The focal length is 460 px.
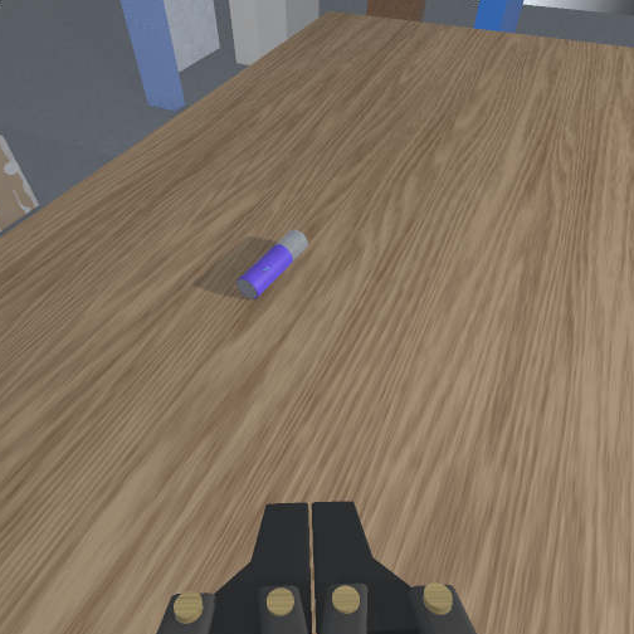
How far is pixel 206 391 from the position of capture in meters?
0.215

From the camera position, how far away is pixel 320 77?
457 millimetres

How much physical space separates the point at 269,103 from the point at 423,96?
141 millimetres

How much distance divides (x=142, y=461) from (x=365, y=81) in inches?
15.97

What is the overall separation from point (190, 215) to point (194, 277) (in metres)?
0.061

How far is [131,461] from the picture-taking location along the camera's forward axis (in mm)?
192

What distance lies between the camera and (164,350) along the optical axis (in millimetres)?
231

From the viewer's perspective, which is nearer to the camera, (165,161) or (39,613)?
(39,613)

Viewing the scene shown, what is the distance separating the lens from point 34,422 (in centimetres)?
20.4

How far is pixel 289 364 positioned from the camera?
0.225 meters

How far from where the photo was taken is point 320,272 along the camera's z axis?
0.268 m

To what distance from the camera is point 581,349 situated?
9.10 inches

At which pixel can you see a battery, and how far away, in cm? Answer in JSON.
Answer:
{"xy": [272, 264], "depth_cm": 25.4}

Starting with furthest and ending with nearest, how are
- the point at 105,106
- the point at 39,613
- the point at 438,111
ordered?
1. the point at 105,106
2. the point at 438,111
3. the point at 39,613

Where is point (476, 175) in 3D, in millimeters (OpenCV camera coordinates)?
(115, -102, 336)

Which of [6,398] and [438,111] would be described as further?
[438,111]

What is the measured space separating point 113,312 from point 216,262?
6.4cm

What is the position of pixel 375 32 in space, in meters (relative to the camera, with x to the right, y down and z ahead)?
(0.069, -0.336, 0.544)
